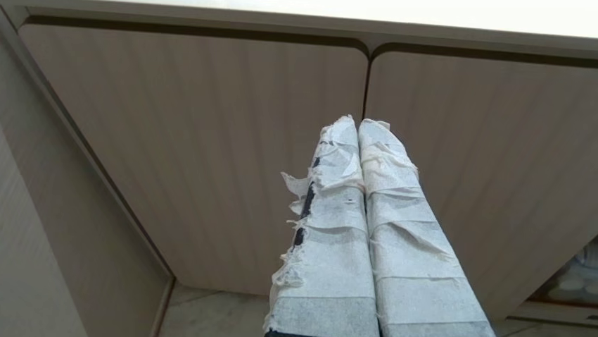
point-to-point distance the surface at (197, 118)–the surface at (156, 155):
14 cm
additional distance the surface at (156, 155) beyond the surface at (22, 55):
13 cm
distance camera to the surface at (524, 229):
77 cm
